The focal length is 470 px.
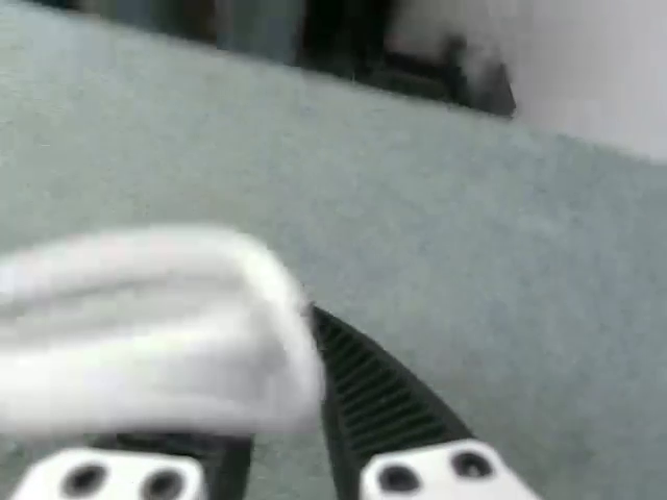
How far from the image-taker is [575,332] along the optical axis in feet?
1.142

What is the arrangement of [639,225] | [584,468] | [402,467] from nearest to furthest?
[402,467] → [584,468] → [639,225]

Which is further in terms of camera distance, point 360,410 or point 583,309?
point 583,309

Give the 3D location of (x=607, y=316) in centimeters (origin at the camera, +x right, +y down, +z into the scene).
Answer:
(21.2, 5.5, 36.0)

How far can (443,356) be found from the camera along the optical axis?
0.322 m

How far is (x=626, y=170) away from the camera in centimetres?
45.5

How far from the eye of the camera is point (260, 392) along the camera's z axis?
0.103 metres

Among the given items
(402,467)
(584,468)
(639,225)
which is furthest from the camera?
(639,225)

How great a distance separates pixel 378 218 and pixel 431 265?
56 millimetres

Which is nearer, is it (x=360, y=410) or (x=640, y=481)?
(x=360, y=410)

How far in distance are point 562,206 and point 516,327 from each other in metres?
0.136

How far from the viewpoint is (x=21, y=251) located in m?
0.315

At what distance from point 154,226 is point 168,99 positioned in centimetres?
13.3

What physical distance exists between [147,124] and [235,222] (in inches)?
4.74

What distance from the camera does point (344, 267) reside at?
34.8cm

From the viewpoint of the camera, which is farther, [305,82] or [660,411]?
[305,82]

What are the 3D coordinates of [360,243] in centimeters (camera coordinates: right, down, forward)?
(2.5, 0.0, 36.2)

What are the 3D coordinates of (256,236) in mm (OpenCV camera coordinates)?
(-52, -5, 350)

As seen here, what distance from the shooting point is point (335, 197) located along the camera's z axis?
1.253ft

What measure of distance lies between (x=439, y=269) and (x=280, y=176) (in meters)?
0.146

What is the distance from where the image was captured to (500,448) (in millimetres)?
295

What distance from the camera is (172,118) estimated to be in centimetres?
40.0

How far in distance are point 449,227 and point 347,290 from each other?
4.20 inches
